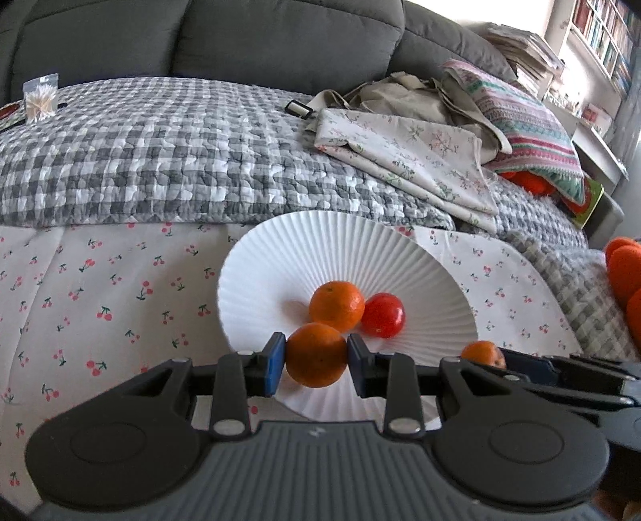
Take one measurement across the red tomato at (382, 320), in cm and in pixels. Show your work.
Real size ≈ 3.6 cm
Edges: (378, 336), (390, 293)
Apparent size = √((390 - 378)² + (336 - 293)²) = 45 px
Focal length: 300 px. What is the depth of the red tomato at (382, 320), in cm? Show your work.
Depth = focal length · real size / apparent size = 300 · 3.6 / 45 = 24.0 cm
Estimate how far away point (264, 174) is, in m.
0.312
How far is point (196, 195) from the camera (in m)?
0.280
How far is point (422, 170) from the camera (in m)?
0.425
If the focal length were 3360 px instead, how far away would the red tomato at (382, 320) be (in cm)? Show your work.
Depth = focal length · real size / apparent size = 3360 · 3.6 / 45 = 268.8 cm
